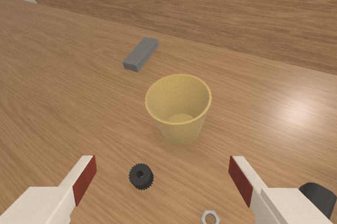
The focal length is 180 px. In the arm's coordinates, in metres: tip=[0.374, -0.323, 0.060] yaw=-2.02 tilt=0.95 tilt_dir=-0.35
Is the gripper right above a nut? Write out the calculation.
Nut: pixel (216, 218)
Where the gripper would land if lowered vertically: (176, 199)
Error right in the image ~ 0.048 m
Error up in the image ~ -0.024 m
Image right, in the arm's axes = (cos(yaw), sin(yaw)) = (cos(-2.02), sin(-2.02)) = (-0.434, -0.901)
Image up, in the arm's axes = (-sin(yaw), cos(yaw)) = (0.901, -0.434)
Move = error right * image right + error up * image up = 0.048 * (-0.434, -0.901) + (-0.024) * (0.901, -0.434) = (-0.042, -0.033) m
New position = tip + move = (0.374, -0.323) + (-0.042, -0.033) = (0.332, -0.356) m
Distance to move = sqrt((-0.042)**2 + (-0.033)**2) = 0.053 m
Lined up (within 0.02 m)? 0.053 >= 0.02, so no
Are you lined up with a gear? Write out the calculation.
Gear: pixel (138, 173)
Where the gripper would land if lowered vertically: (176, 199)
Error right in the image ~ -0.050 m
Error up in the image ~ 0.032 m
Image right, in the arm's axes = (cos(yaw), sin(yaw)) = (cos(-2.02), sin(-2.02)) = (-0.434, -0.901)
Image up, in the arm's axes = (-sin(yaw), cos(yaw)) = (0.901, -0.434)
Move = error right * image right + error up * image up = -0.050 * (-0.434, -0.901) + 0.032 * (0.901, -0.434) = (0.051, 0.031) m
New position = tip + move = (0.374, -0.323) + (0.051, 0.031) = (0.425, -0.292) m
Distance to move = sqrt(0.051**2 + 0.031**2) = 0.060 m
Lined up (within 0.02 m)? 0.060 >= 0.02, so no
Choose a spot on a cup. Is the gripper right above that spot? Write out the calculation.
Cup: pixel (179, 106)
Where the gripper would land if lowered vertically: (176, 199)
Error right in the image ~ 0.014 m
Error up in the image ~ 0.140 m
Image right, in the arm's axes = (cos(yaw), sin(yaw)) = (cos(-2.02), sin(-2.02)) = (-0.434, -0.901)
Image up, in the arm's axes = (-sin(yaw), cos(yaw)) = (0.901, -0.434)
Move = error right * image right + error up * image up = 0.014 * (-0.434, -0.901) + 0.140 * (0.901, -0.434) = (0.120, -0.073) m
New position = tip + move = (0.374, -0.323) + (0.120, -0.073) = (0.494, -0.396) m
Distance to move = sqrt(0.120**2 + (-0.073)**2) = 0.140 m
Lined up (within 0.02 m)? 0.140 >= 0.02, so no
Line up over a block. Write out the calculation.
Block: pixel (140, 54)
Where the gripper would land if lowered vertically: (176, 199)
Error right in the image ~ -0.064 m
Error up in the image ~ 0.300 m
Image right, in the arm's axes = (cos(yaw), sin(yaw)) = (cos(-2.02), sin(-2.02)) = (-0.434, -0.901)
Image up, in the arm's axes = (-sin(yaw), cos(yaw)) = (0.901, -0.434)
Move = error right * image right + error up * image up = -0.064 * (-0.434, -0.901) + 0.300 * (0.901, -0.434) = (0.298, -0.073) m
New position = tip + move = (0.374, -0.323) + (0.298, -0.073) = (0.672, -0.396) m
Distance to move = sqrt(0.298**2 + (-0.073)**2) = 0.307 m
Lined up already (within 0.02 m)? 0.307 >= 0.02, so no
